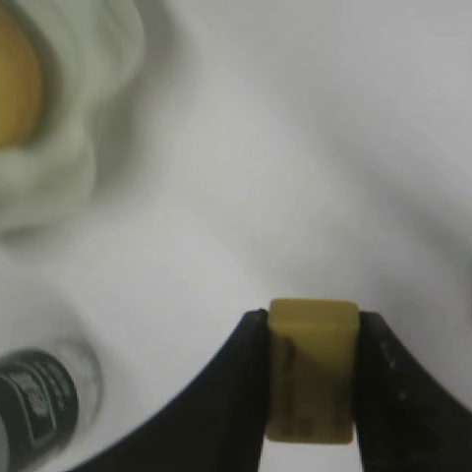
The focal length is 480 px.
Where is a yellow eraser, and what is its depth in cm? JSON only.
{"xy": [313, 331], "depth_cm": 10.7}
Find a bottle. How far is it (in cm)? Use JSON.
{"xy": [43, 390], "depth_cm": 23.4}
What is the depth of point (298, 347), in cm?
10.9
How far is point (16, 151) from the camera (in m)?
0.29
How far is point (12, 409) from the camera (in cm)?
21.1
